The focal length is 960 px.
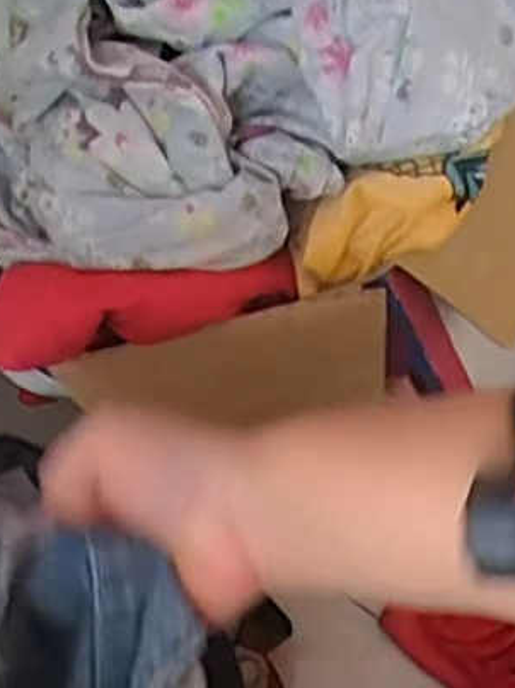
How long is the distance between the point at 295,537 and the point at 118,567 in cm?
6.6

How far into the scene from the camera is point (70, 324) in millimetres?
519

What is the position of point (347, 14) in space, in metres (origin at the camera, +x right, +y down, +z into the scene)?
(0.044, -0.163, 0.478)

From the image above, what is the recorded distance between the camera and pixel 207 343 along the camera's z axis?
21.96 inches

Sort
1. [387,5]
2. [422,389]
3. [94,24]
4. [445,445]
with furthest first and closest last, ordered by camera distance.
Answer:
[422,389] → [94,24] → [387,5] → [445,445]

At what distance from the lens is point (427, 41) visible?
0.487 metres

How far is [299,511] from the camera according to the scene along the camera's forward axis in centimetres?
33.3

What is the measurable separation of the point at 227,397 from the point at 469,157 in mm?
198

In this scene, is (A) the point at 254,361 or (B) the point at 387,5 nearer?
(B) the point at 387,5

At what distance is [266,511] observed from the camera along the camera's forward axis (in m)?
0.336

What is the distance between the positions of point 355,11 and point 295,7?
0.039 metres

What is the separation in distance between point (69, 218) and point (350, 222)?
0.505ft

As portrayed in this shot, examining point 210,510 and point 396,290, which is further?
point 396,290

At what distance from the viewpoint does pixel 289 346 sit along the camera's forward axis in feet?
1.817

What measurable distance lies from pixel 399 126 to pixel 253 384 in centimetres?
17.2

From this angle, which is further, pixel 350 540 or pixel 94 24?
pixel 94 24

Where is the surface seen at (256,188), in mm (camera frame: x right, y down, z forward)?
(0, -83, 513)

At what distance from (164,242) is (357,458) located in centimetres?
21.6

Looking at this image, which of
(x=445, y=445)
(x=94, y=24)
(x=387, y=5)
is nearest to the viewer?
(x=445, y=445)

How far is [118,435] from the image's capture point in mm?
348

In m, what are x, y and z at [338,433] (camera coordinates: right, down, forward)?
(0.028, 0.031, 0.332)

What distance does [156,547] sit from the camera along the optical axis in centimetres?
35.1

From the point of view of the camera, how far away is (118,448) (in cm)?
34.8
